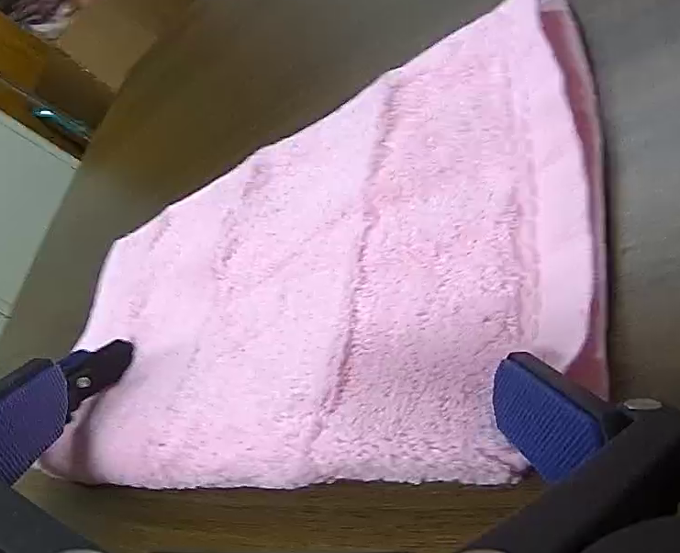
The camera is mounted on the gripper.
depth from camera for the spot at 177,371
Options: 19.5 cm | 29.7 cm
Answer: 29.7 cm
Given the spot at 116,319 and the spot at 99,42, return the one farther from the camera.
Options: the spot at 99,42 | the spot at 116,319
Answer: the spot at 99,42
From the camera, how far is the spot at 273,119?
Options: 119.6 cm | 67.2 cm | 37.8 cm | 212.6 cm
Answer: 37.8 cm
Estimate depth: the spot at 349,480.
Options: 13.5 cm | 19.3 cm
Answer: 19.3 cm
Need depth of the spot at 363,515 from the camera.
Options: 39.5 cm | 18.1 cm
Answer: 18.1 cm
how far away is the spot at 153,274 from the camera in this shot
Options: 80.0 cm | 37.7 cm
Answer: 37.7 cm
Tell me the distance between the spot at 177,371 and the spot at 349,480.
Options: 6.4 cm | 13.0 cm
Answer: 13.0 cm
